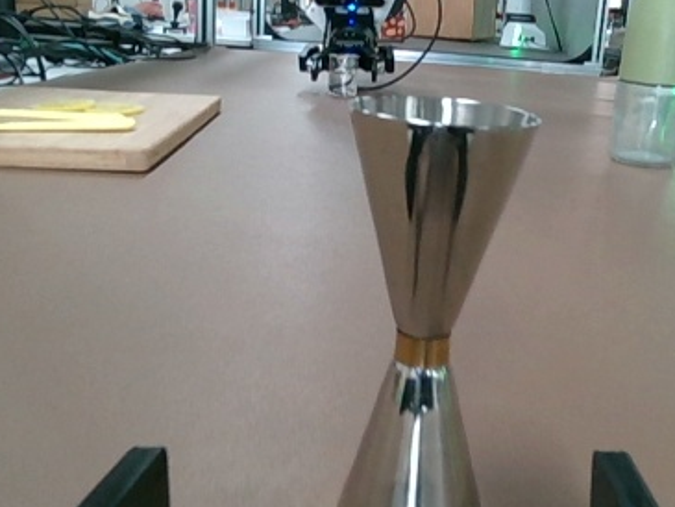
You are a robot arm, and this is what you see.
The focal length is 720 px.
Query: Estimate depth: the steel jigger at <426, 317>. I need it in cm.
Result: 18.6 centimeters
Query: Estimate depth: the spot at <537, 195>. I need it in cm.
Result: 56.5 centimeters
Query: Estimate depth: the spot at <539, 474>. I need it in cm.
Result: 22.5 centimeters
